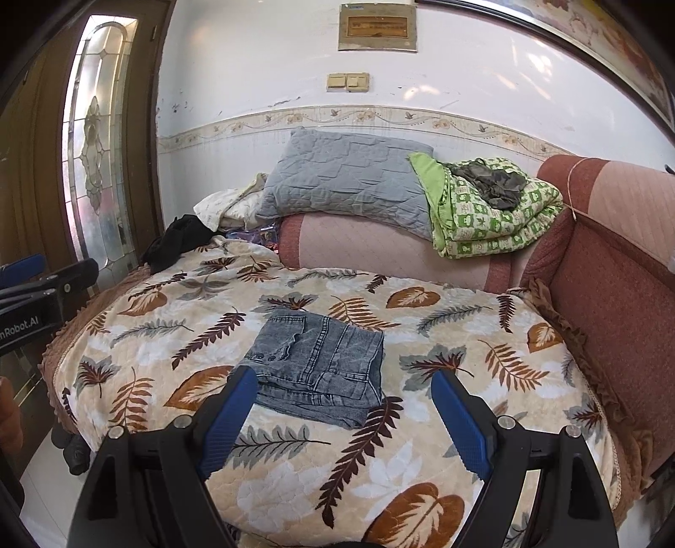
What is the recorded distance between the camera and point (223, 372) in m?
0.425

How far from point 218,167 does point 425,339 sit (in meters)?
1.207

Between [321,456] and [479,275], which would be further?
[479,275]

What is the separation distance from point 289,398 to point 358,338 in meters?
0.167

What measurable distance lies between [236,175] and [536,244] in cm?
127.6

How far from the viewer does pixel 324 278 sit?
776 millimetres

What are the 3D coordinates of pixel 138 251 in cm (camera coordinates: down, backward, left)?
(-25.4, -106.7, 110.2)

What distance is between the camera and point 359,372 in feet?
1.274

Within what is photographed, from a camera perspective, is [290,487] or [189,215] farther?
[189,215]

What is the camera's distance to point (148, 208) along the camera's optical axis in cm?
106.2

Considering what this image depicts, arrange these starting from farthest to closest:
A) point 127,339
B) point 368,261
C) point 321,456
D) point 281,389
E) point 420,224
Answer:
point 368,261, point 420,224, point 127,339, point 281,389, point 321,456

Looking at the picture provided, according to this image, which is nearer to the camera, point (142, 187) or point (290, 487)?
point (290, 487)

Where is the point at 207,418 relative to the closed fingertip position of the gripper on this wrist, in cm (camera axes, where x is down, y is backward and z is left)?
(0.7, 5.3, 4.9)

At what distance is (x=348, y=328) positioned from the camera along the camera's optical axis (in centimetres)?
47.6

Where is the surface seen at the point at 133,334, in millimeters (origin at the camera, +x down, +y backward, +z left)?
(88, -468, 498)

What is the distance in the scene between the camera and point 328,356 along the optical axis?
0.426m

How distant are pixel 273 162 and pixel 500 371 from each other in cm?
113.3

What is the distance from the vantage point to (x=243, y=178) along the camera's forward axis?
3.520 ft

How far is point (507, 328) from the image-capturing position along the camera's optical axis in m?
0.569

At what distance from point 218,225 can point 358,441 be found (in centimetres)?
87.3

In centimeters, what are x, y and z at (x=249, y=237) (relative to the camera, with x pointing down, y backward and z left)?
(-21.9, -88.2, 33.7)

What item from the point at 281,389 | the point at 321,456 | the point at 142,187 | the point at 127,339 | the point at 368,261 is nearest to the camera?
the point at 321,456

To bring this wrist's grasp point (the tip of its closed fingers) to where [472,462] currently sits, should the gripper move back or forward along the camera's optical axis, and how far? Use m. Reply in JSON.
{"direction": "back", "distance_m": 0.061}

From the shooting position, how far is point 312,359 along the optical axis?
0.415m

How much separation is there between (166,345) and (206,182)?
1.017 m

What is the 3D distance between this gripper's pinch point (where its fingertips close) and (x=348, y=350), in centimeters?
31.0

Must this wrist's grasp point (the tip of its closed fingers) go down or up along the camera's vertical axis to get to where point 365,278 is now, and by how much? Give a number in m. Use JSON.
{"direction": "up", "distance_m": 0.095}
